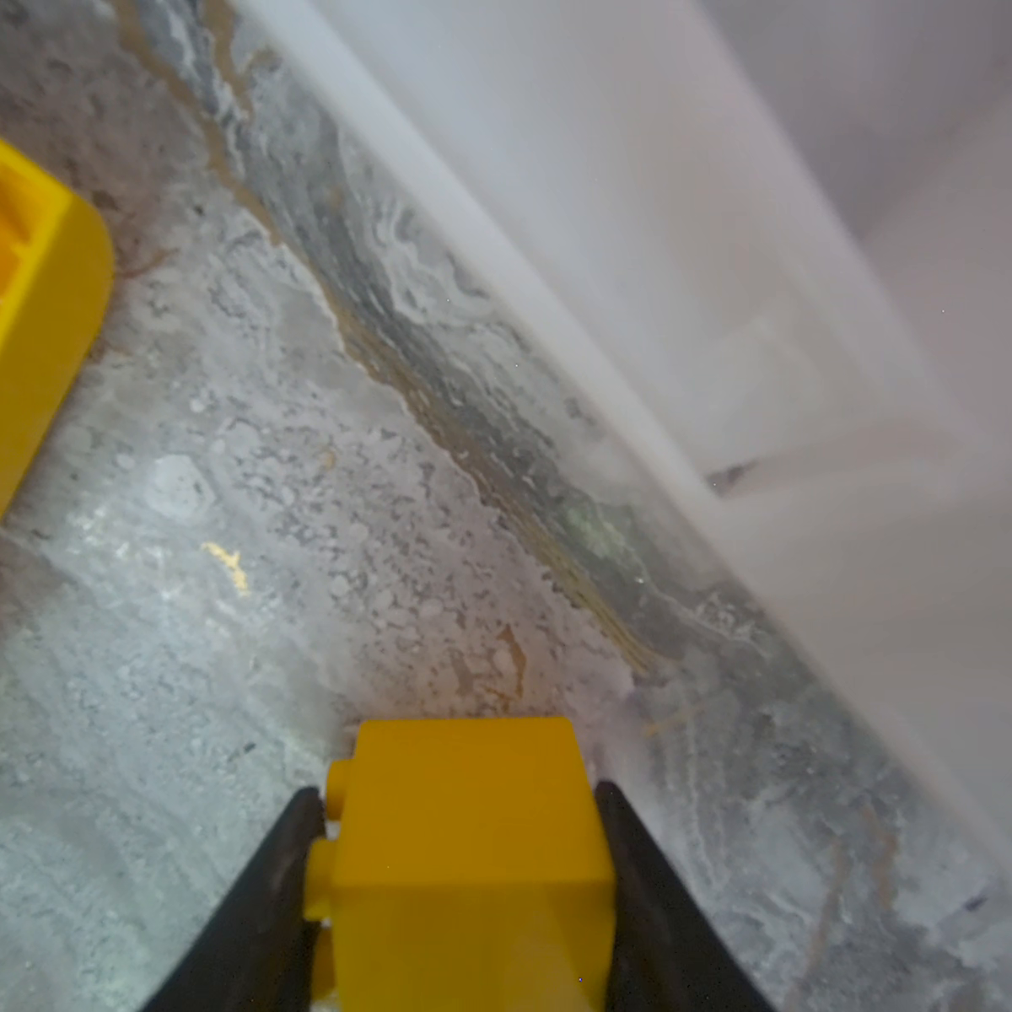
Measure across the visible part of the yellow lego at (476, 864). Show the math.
True size ≈ 4.1 cm
Edge pixels: (308, 864), (611, 864)
Size in pixels = 611 - 308 = 303 px
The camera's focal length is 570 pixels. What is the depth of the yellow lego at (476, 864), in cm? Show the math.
Distance = focal length * true size / size in pixels = 570 * 4.1 / 303 = 7.7 cm
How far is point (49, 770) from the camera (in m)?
0.103
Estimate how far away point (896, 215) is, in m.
0.082
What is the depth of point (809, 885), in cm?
12.2
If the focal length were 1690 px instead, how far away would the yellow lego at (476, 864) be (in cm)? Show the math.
Distance = focal length * true size / size in pixels = 1690 * 4.1 / 303 = 22.9 cm
